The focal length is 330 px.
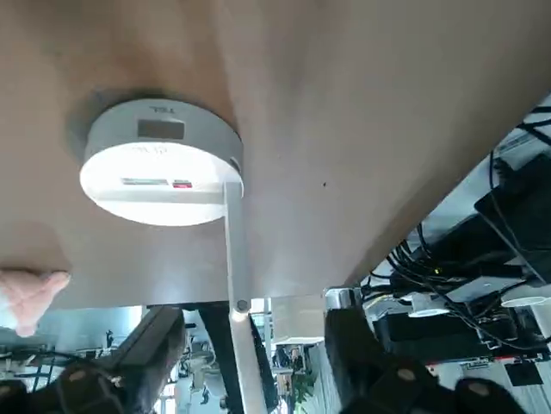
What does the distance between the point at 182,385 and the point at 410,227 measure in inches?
167.45

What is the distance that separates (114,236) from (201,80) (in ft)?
0.852

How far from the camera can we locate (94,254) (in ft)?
1.411

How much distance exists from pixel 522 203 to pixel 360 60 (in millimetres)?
246

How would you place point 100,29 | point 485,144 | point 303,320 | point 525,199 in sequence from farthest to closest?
1. point 303,320
2. point 525,199
3. point 485,144
4. point 100,29

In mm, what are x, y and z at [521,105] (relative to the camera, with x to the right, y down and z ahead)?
(187, -81, 254)

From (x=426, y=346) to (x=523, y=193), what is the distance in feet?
17.768

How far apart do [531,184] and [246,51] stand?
1.023 ft

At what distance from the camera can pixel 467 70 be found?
21.9 cm

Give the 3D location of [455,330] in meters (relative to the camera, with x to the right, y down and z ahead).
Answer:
(2.657, 1.804, 4.964)

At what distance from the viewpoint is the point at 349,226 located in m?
0.422

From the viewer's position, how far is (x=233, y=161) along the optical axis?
0.775 feet

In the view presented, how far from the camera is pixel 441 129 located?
0.270 meters

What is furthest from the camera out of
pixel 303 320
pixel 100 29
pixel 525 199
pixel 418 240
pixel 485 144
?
pixel 303 320

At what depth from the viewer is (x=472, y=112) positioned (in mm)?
256

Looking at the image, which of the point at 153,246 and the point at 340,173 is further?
the point at 153,246

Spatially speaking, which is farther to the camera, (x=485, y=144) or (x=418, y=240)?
(x=418, y=240)

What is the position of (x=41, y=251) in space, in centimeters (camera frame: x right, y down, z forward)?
(-29.4, 5.1, 41.0)

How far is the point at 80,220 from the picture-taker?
0.350 m

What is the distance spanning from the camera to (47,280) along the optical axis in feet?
1.509

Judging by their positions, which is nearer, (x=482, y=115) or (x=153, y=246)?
(x=482, y=115)

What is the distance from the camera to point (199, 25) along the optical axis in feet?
0.581

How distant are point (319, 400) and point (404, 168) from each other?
6.238m
